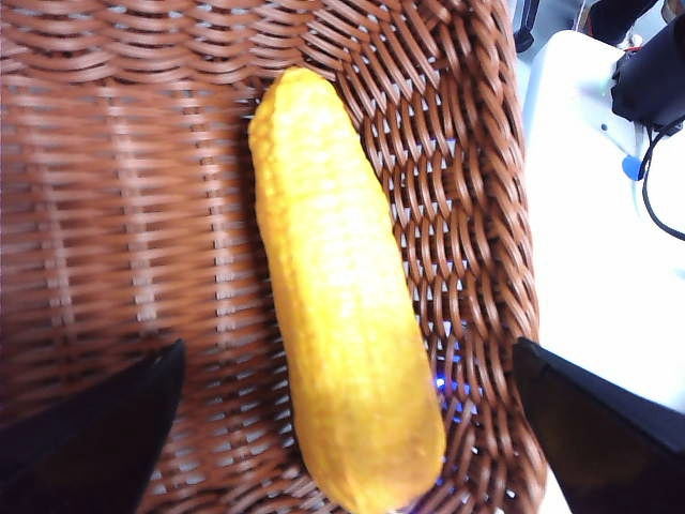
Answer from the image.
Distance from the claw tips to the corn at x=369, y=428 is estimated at 2.2 cm.
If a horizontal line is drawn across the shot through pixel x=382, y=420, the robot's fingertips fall above it.
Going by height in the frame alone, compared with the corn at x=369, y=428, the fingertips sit higher.
